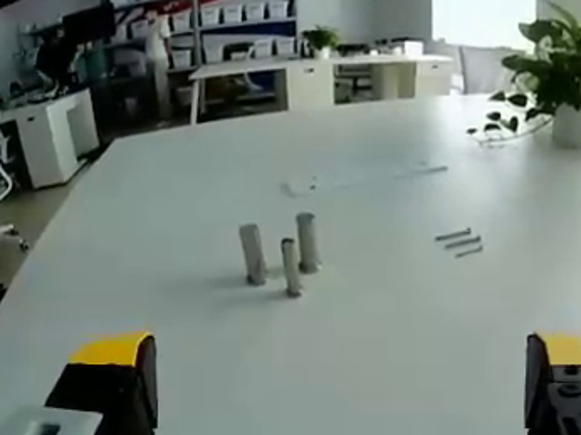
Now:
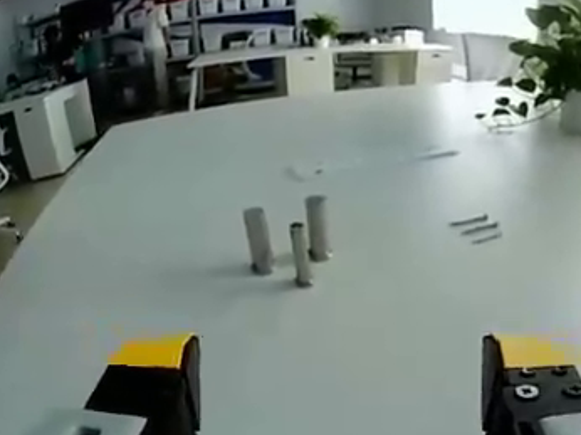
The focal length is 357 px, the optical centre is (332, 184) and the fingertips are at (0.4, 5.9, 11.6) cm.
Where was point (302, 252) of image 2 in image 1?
[292, 265]
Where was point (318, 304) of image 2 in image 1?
[308, 315]
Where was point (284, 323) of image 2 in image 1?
[276, 332]
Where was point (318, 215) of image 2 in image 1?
[308, 231]
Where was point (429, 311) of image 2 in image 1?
[412, 321]
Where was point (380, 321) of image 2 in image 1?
[365, 329]
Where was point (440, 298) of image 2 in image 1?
[424, 308]
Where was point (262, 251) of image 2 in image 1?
[256, 263]
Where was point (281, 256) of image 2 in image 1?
[273, 268]
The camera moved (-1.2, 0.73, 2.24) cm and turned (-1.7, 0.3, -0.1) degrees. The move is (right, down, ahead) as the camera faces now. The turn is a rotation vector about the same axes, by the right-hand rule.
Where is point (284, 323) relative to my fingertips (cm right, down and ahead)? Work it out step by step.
Match in image 1: (276, 332)
Lens distortion: small
With the camera's turn undone = (276, 332) rotated by (1.7, -0.3, 0.1) degrees = (275, 320)
Disparity in x = 275 − 284 = -9 px, too small to triangulate
Depth by eye ≈ 27.7 cm
Right of the camera ≈ -3.9 cm
Down from the camera ≈ 11.4 cm
From the fingertips = (right, down, depth) − fingertips = (-3.9, 11.4, 27.7) − (0.4, 5.9, 11.6) = (-4.3, 5.5, 16.1) cm
If I closed now, would that point be between the fingertips? no
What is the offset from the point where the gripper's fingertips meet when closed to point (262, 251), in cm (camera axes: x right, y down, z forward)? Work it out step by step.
Match in image 1: (256, 263)
Lens distortion: small
With the camera's turn undone = (256, 263) rotated by (1.7, -0.3, 0.1) degrees = (254, 252)
Disparity in x = 254 − 262 = -8 px, too small to triangulate
Depth by eye ≈ 32.8 cm
Right of the camera ≈ -6.5 cm
Down from the camera ≈ 6.3 cm
From the fingertips = (right, down, depth) − fingertips = (-6.5, 6.3, 32.8) − (0.4, 5.9, 11.6) = (-6.9, 0.4, 21.2) cm
If I closed now, would that point be between the fingertips? no
